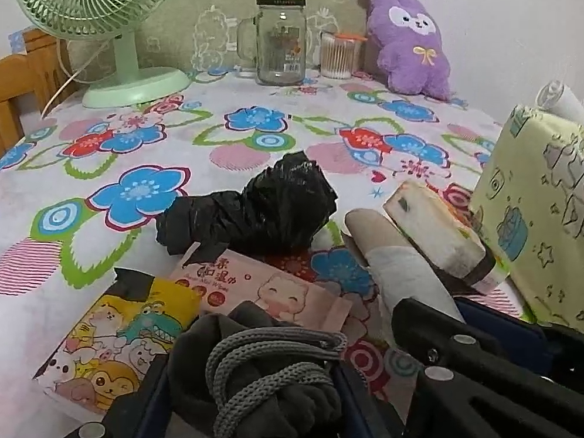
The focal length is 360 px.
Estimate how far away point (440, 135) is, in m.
0.37
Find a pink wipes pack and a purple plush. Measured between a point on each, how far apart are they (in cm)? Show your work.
Pink wipes pack: pixel (225, 277), depth ≈ 18.5 cm
Purple plush: pixel (414, 63), depth ≈ 46.3 cm
Gap across the image ≈ 43.1 cm
Depth gap = 46.3 - 18.5 = 27.8 cm
Total distance = √(gap across the image² + depth gap²) = √(43.1² + 27.8²) = 51.3 cm
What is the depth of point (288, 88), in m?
0.48
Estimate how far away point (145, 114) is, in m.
0.42
